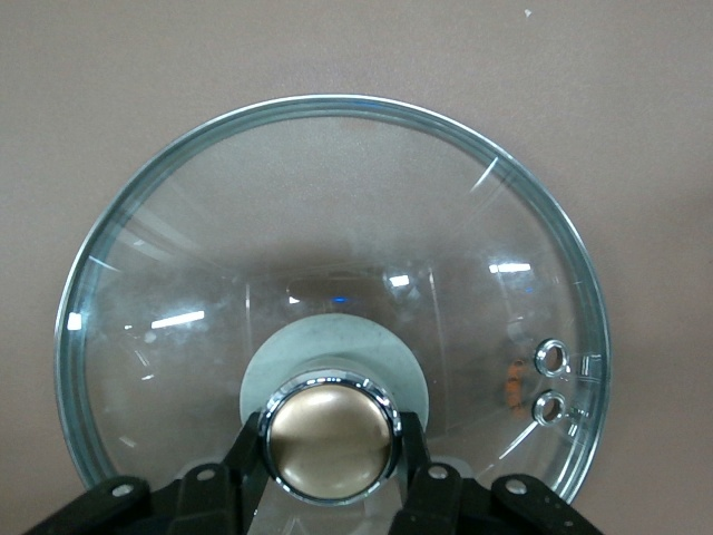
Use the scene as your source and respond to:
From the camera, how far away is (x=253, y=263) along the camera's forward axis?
185 mm

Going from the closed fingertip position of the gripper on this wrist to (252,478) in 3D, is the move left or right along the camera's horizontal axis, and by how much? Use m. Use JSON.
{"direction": "left", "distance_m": 0.023}

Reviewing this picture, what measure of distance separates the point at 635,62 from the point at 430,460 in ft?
0.607

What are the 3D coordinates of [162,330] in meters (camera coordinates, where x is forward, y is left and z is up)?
(0.188, 0.086, -0.025)

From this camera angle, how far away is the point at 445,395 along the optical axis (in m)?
0.196

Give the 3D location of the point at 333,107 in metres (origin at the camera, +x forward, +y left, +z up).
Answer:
(0.182, 0.011, 0.070)

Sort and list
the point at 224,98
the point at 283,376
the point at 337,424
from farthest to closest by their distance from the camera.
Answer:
the point at 224,98 > the point at 283,376 > the point at 337,424

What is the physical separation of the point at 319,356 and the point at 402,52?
0.424 feet

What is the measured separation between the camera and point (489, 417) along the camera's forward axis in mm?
198

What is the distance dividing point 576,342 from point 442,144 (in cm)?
10.8

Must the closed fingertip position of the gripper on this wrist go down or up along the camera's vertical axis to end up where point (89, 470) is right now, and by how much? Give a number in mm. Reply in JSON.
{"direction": "down", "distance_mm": 26}

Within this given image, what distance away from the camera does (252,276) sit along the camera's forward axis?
18.6 cm

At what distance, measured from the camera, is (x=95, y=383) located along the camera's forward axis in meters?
0.191

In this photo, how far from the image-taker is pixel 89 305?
0.187m

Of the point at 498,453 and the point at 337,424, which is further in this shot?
the point at 498,453

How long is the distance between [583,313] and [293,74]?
0.164 meters

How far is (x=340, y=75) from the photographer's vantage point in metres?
0.181

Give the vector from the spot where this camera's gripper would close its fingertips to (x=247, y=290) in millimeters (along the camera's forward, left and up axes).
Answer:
(22, 38, 54)

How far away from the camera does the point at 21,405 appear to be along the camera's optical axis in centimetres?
19.3

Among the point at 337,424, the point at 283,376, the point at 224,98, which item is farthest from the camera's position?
the point at 224,98

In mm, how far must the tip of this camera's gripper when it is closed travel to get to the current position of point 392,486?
51

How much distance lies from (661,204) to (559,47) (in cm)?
8.3

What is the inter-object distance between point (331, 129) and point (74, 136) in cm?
10.9

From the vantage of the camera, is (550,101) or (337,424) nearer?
(337,424)

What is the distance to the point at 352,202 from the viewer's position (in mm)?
185

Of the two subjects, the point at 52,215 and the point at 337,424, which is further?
the point at 52,215

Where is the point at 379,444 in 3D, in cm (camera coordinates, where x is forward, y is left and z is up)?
(13.3, -0.6, -5.3)
